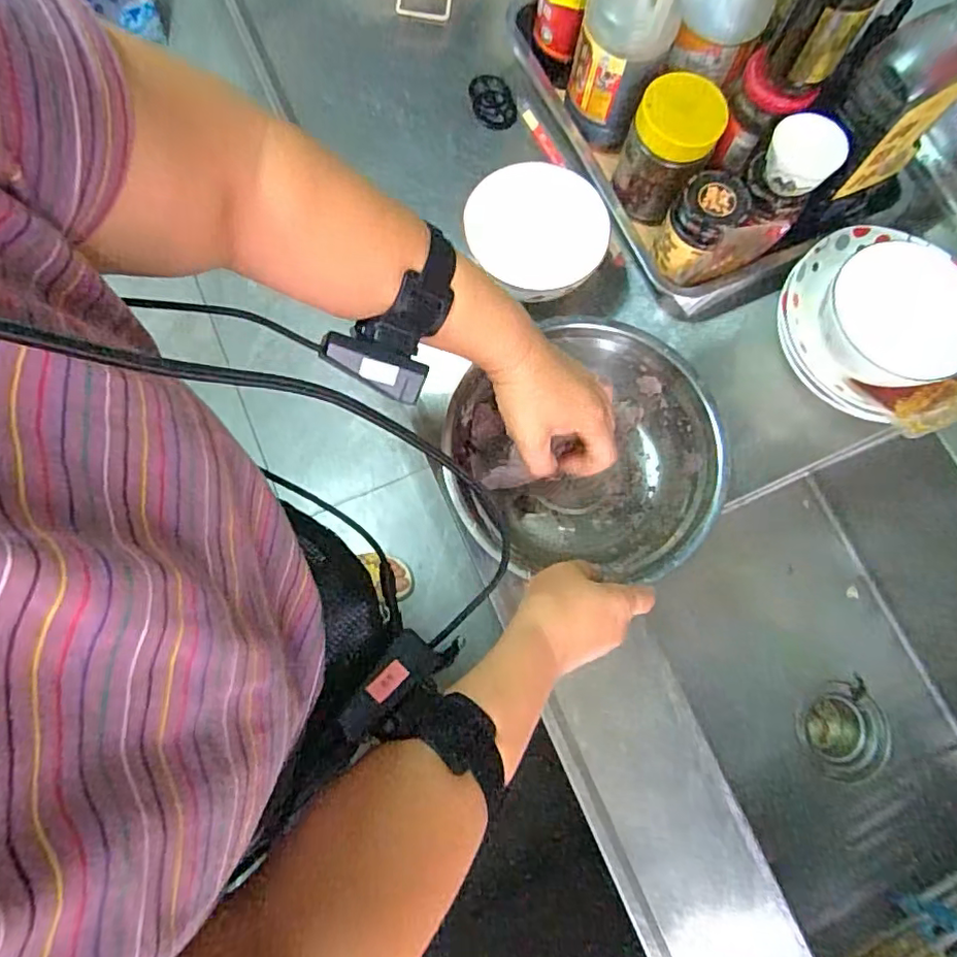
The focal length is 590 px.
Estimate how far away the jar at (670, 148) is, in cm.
57.6
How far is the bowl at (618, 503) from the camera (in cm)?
52.9
